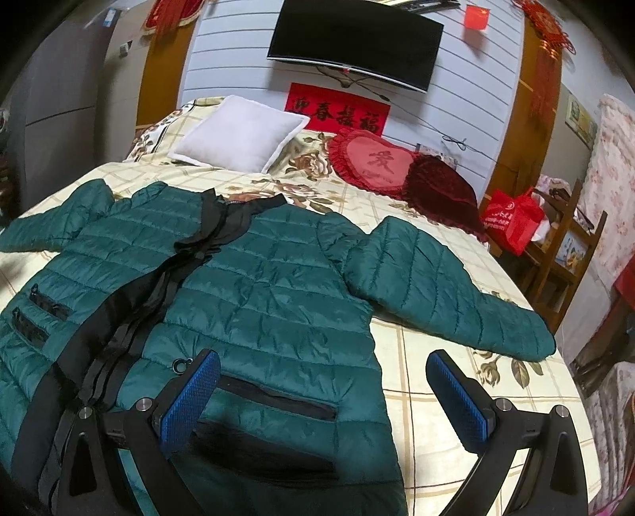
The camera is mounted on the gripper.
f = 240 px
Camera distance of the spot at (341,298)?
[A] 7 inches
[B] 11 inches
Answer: B
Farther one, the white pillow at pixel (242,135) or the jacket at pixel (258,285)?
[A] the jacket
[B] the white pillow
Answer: B
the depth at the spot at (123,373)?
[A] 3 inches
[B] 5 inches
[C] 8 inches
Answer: B
